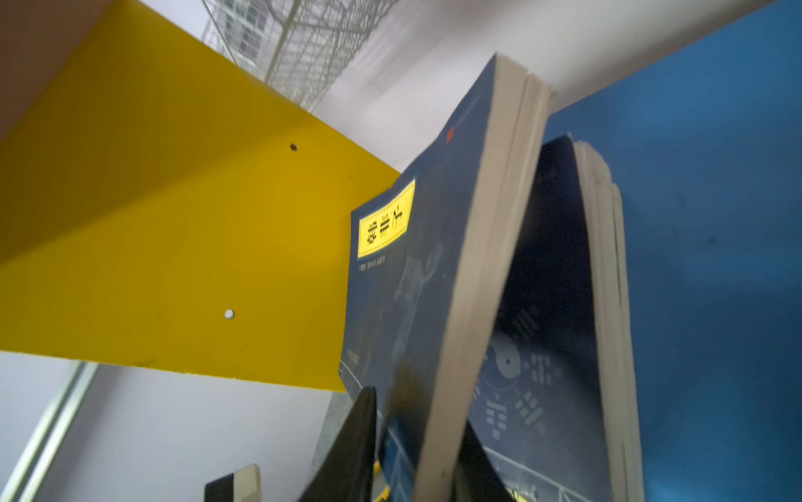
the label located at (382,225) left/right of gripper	left
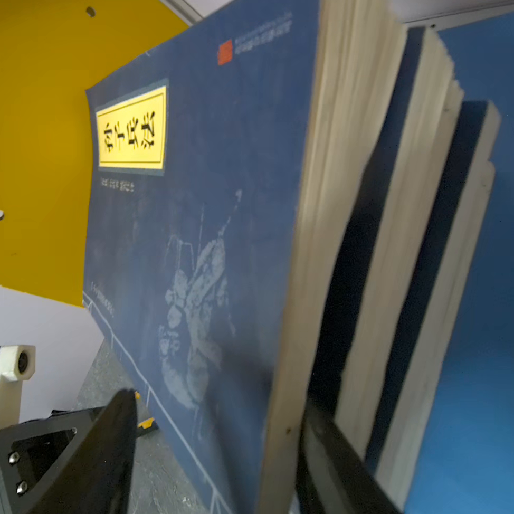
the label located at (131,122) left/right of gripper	left
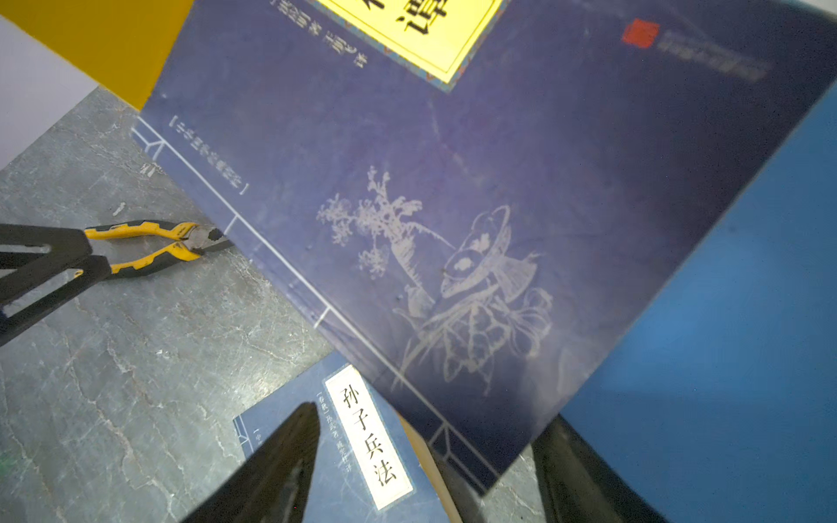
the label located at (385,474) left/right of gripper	left
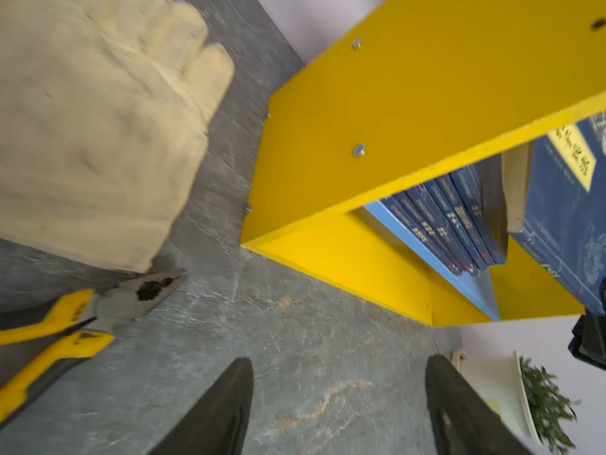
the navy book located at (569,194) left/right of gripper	right
